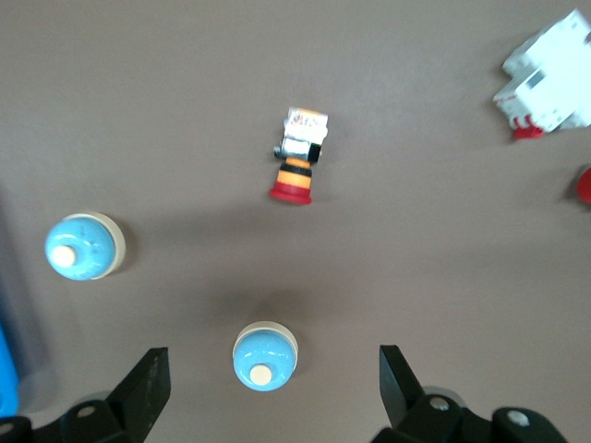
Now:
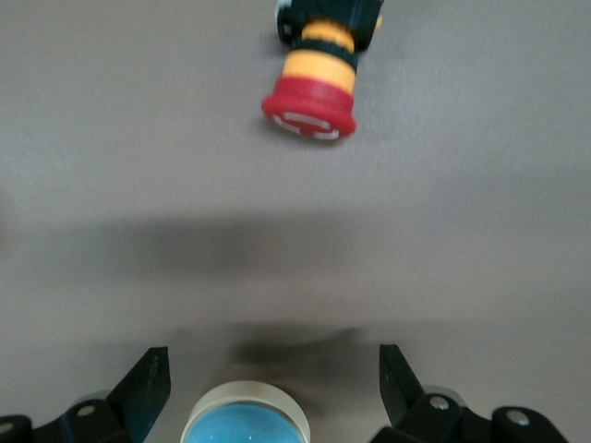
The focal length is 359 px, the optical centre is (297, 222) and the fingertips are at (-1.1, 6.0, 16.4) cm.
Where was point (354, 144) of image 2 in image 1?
[313, 204]
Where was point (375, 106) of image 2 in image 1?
[321, 185]
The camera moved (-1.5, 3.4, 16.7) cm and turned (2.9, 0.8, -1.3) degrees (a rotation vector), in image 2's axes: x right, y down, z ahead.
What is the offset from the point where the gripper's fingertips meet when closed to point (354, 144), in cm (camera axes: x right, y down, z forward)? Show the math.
In image 1: (313, 204)
Lens distortion: small
Corrected for the turn = (313, 204) rotated by (-2.9, -0.8, 1.3) degrees = (308, 222)
Shift in y = 222 - 144 = 78 px
Pixels from centre = 222 - 222 = 0 px
Depth = (focal length * move down - pixels from centre * move ahead) / shift = (359 * 3.4 - 0 * 16.7) / 78 = (1220.6 - 0) / 78 = 1220.6 / 78 = 15.6 cm
Right of the camera = (x - centre x) * depth / focal length = (354 - 297) * 15.6 / 359 = 2.5 cm
Down from the camera = (y - centre y) * depth / focal length = (144 - 222) * 15.6 / 359 = -3.4 cm
Offset = (right, down, depth) - fingertips = (2.5, -3.4, 15.6) - (-1.1, 6.0, 16.4) = (3.6, -9.4, -0.8) cm
Between the fingers? no
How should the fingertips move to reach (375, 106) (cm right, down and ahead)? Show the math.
In image 1: (321, 185)
Lens distortion: small
Corrected for the turn = (321, 185) rotated by (-2.9, -0.8, 1.3) degrees = (317, 204)
Shift in y = 204 - 106 = 98 px
Pixels from centre = 204 - 222 = -18 px
Depth = (focal length * move down - pixels from centre * move ahead) / shift = (359 * 3.4 - (-18) * 16.7) / 98 = (1220.6 - (-300.6)) / 98 = 1521.2 / 98 = 15.5 cm
Right of the camera = (x - centre x) * depth / focal length = (375 - 297) * 15.5 / 359 = 3.4 cm
Down from the camera = (y - centre y) * depth / focal length = (106 - 222) * 15.5 / 359 = -5.0 cm
Offset = (right, down, depth) - fingertips = (3.4, -5.0, 15.5) - (-1.1, 6.0, 16.4) = (4.5, -11.0, -0.9) cm
Between the fingers? no
